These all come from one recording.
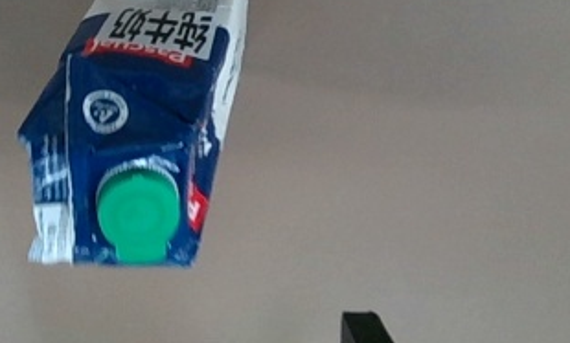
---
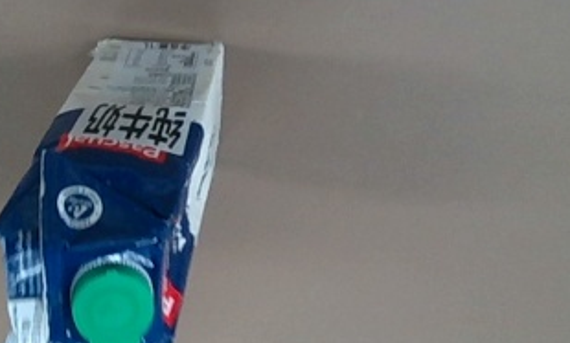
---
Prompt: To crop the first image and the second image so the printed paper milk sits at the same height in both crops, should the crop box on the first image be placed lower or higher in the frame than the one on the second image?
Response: higher

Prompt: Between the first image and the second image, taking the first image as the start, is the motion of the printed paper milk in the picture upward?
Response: no

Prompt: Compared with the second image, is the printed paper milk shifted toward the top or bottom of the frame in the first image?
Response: top

